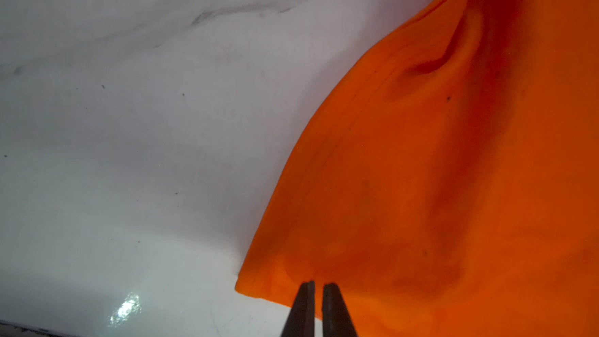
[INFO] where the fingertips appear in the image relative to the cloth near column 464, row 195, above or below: below
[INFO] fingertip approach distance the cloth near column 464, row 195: 1in
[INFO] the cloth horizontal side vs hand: right
